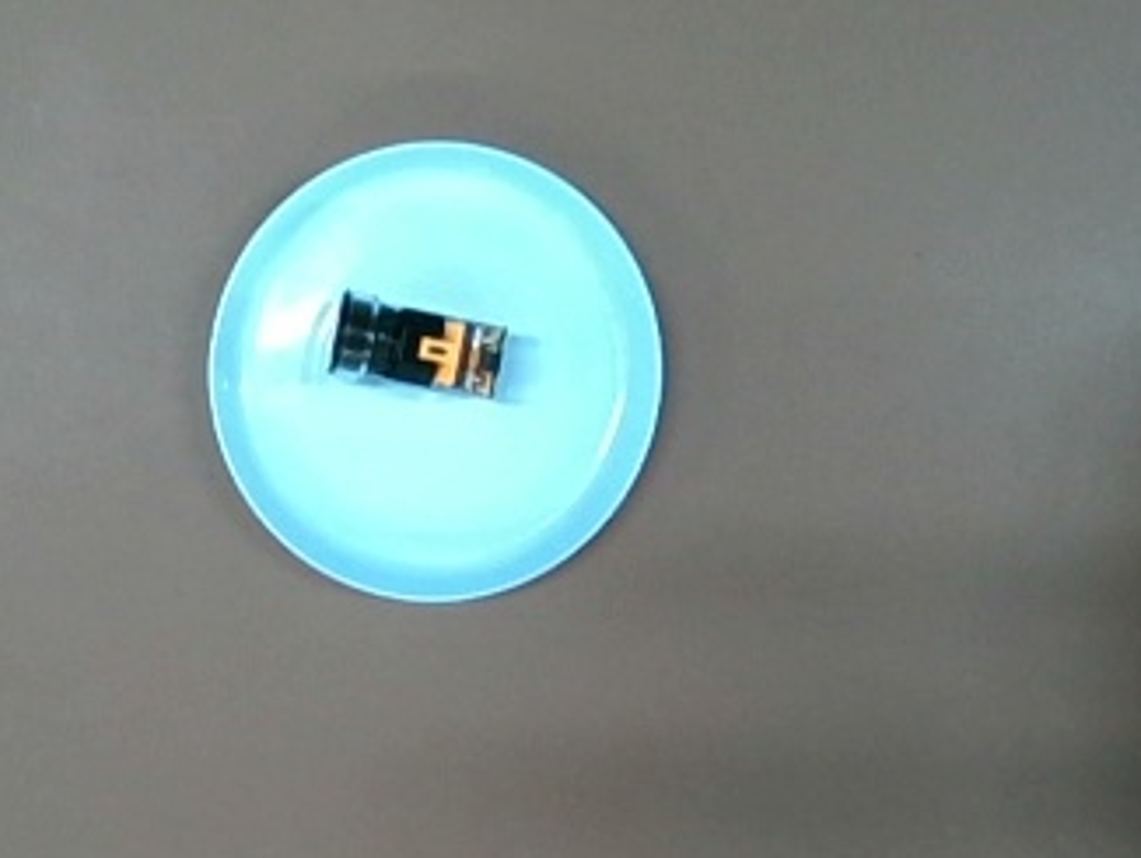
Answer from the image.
**If a spotlight crossed the photo starting at the right edge, would it light the light blue plate seen at x=306, y=492 before or after lighting the centre?**
after

**If the photo were rotated a quarter turn clockwise, would the light blue plate seen at x=306, y=492 end up nearer the bottom or top?**
top

